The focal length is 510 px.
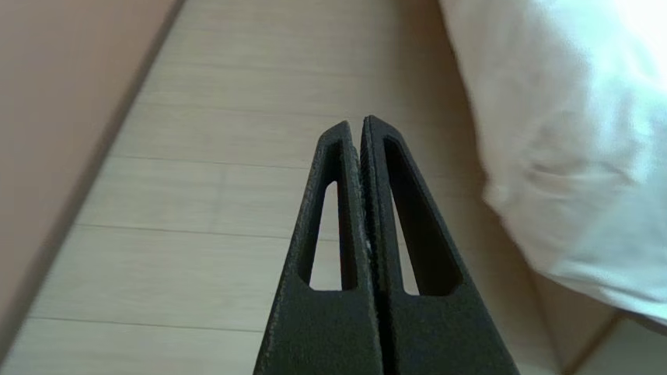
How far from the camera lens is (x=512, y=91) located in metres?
0.592

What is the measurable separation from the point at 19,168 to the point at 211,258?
34.4 centimetres

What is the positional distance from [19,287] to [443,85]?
1.074 m

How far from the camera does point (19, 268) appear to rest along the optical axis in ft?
2.566

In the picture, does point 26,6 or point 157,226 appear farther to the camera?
point 157,226

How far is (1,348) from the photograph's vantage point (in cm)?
74.7

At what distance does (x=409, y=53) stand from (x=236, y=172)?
2.280 feet

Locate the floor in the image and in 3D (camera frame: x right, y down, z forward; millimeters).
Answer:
(250,68), at (-228, -325, 1358)

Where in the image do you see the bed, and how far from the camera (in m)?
[592,107], 0.454 m

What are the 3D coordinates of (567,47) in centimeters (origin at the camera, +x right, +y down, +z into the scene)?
(22.7, -13.7, 49.2)

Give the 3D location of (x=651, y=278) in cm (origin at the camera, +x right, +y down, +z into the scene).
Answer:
(32.4, 9.3, 53.4)

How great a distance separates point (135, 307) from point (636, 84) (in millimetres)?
766

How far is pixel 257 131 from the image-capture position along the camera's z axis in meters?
1.174

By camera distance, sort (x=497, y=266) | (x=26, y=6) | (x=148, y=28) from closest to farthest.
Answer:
(x=26, y=6) → (x=497, y=266) → (x=148, y=28)

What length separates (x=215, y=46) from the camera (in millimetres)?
1429

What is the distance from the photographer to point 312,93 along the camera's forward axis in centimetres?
129.8

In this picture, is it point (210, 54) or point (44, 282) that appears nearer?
point (44, 282)

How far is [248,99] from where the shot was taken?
49.58 inches

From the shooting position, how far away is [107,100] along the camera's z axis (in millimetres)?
1064
